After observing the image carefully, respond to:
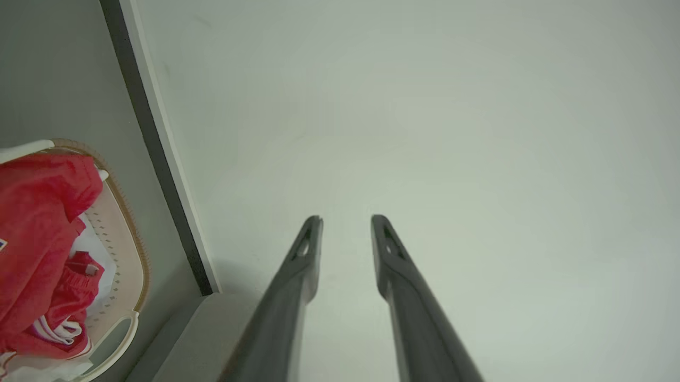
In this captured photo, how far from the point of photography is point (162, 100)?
21.36 inches

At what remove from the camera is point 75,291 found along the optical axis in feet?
1.008

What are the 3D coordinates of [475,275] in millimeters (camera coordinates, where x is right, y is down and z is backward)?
(385, 210, -737)

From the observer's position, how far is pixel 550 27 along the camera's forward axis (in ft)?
1.414

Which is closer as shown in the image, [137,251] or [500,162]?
[137,251]

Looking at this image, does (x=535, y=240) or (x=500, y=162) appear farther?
(x=535, y=240)

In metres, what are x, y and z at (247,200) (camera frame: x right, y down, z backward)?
(-0.239, -0.003, -0.661)

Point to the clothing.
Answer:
(36, 223)

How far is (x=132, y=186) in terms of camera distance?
564 millimetres

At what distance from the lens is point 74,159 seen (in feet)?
0.981

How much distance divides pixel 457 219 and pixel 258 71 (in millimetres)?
564

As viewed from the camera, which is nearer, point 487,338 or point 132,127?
point 132,127

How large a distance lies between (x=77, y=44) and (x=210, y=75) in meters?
0.218

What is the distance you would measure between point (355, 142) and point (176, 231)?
55.8 centimetres

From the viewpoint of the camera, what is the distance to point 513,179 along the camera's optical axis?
1.907 ft

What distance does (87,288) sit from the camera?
1.058 feet

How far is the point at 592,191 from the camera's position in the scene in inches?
22.72

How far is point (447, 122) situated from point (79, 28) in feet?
2.291
